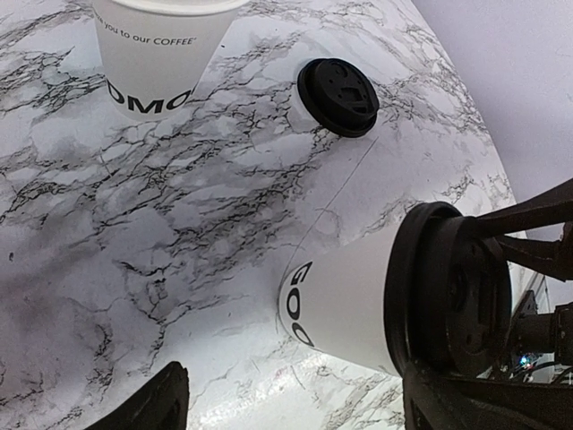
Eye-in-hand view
Operator: Look at the top cup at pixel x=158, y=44. Is the black lid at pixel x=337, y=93 closer to the camera than that, or farther?
Robot: farther
Operator: Compared with the black lid, is the gripper farther left? Reply YES or NO.
Robot: YES
Operator: To bring the black lid to the top cup, should the robot move it toward the left or the right side of the image?
Robot: left
